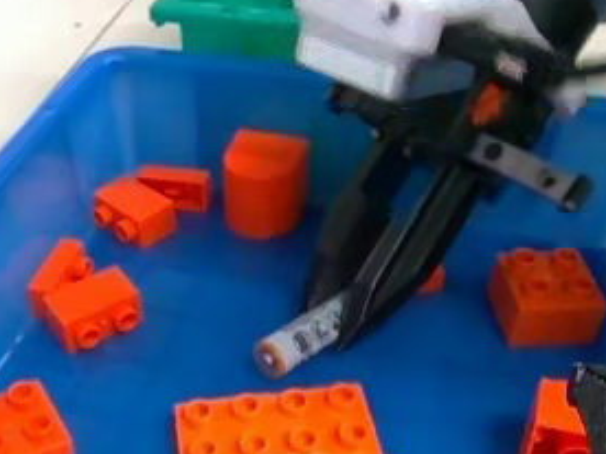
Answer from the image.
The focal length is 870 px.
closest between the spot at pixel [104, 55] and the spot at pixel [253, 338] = spot at pixel [253, 338]
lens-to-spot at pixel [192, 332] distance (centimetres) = 30.5
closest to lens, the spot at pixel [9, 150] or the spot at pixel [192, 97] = spot at pixel [9, 150]
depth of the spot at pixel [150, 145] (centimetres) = 37.5
